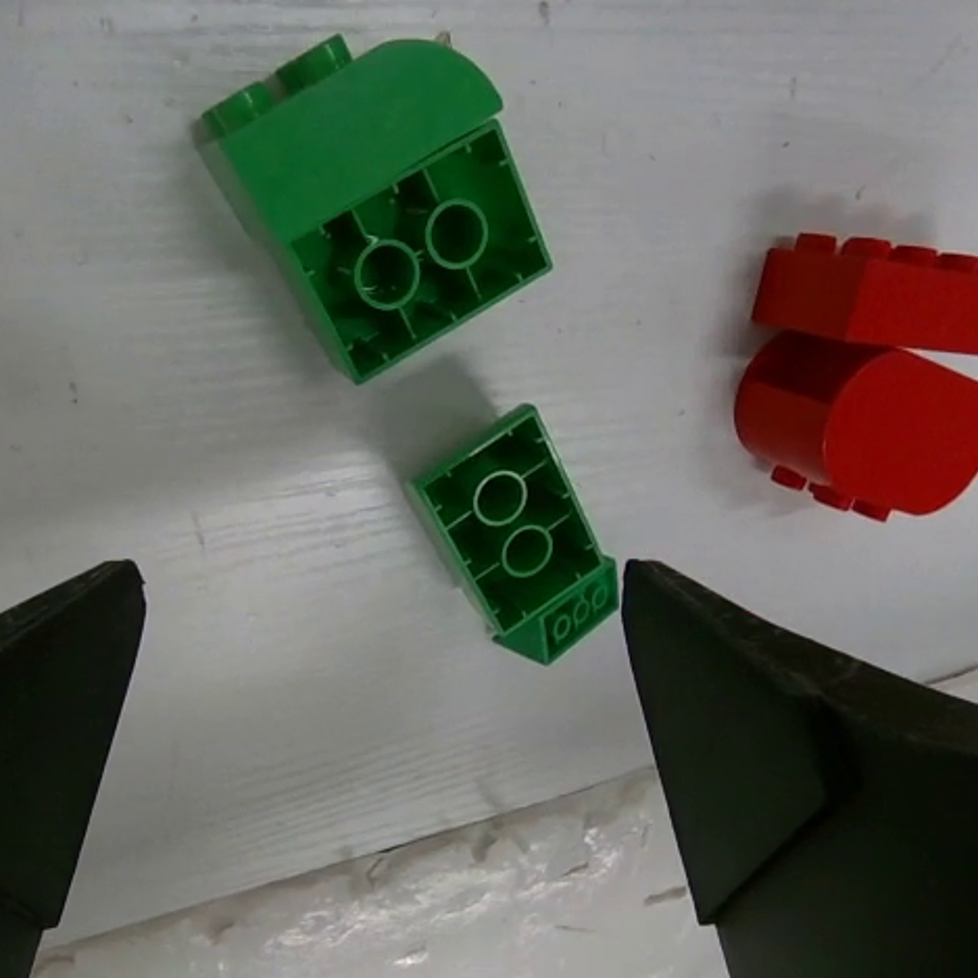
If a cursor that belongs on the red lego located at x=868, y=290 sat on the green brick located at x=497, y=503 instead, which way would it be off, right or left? left
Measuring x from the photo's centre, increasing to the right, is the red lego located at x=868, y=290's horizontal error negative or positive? positive
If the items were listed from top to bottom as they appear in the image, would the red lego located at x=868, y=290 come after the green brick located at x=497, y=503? no
